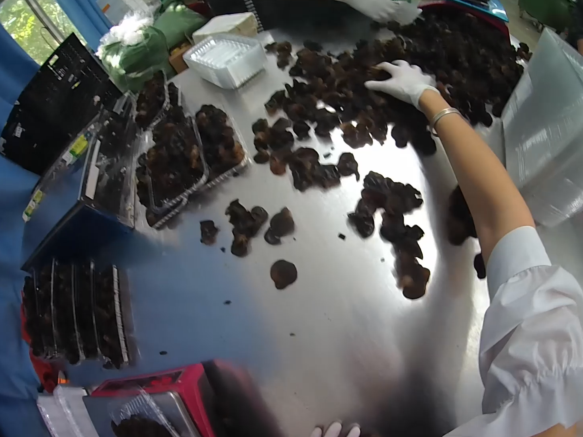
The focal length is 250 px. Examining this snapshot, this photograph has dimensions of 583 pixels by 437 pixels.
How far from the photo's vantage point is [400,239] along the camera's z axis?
0.984 feet

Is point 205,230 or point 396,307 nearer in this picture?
point 396,307

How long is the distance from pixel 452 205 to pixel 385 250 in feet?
0.43

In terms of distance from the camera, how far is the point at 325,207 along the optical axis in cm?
36.2

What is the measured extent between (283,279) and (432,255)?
0.732ft

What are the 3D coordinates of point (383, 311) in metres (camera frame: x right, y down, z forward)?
(0.119, 0.123, 0.289)

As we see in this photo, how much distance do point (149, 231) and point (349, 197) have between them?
0.39 meters

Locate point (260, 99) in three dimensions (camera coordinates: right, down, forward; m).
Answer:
(-0.078, -0.286, 0.536)

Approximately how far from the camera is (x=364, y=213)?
12.93 inches

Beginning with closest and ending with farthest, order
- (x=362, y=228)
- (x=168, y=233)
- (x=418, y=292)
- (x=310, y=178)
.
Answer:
(x=418, y=292), (x=362, y=228), (x=310, y=178), (x=168, y=233)

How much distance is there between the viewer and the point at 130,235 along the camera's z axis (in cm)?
45.1

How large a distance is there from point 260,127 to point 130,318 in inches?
18.16

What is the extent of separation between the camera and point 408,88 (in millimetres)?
321

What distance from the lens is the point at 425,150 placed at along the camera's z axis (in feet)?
1.15

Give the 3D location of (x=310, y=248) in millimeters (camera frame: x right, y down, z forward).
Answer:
(27, 43, 345)

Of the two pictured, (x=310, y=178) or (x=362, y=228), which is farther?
(x=310, y=178)

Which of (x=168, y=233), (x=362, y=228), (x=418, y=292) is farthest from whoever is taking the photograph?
(x=168, y=233)

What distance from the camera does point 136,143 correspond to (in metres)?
0.54

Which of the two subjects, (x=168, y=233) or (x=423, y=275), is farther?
(x=168, y=233)

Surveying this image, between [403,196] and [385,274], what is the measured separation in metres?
0.11

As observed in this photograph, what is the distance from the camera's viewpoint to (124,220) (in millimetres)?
434

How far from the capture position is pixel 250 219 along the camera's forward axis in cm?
37.0

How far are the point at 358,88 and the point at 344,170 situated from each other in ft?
0.59
